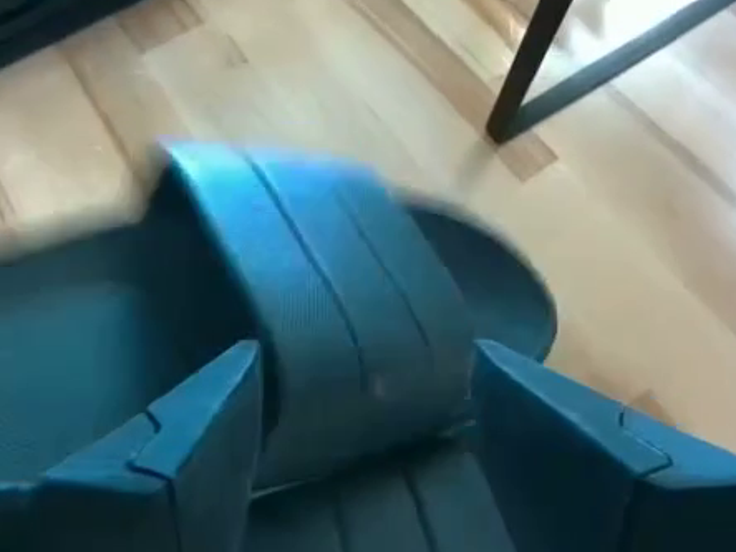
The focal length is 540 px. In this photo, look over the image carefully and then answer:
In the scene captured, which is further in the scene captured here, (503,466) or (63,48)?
(63,48)

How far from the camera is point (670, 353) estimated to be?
9.34 inches

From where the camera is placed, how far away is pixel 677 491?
5.8 centimetres

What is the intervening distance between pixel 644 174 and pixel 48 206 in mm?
281

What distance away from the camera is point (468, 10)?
29.0cm

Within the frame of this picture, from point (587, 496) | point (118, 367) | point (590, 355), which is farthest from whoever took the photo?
point (590, 355)

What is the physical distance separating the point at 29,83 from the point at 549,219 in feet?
0.884

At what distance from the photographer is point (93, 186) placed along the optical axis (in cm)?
24.4

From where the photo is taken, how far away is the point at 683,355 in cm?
23.7

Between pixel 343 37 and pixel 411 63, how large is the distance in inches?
1.55

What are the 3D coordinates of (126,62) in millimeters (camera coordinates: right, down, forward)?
(-127, -112, 272)

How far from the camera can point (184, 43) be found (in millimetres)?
278

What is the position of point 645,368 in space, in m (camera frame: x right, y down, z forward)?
(0.117, 0.039, 0.234)

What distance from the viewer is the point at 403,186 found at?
0.252 metres

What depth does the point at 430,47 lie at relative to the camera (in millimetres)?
282

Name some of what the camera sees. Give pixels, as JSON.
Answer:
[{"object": "black slide", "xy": [297, 322]}]

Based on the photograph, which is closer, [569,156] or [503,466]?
[503,466]

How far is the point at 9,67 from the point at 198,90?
0.103 metres
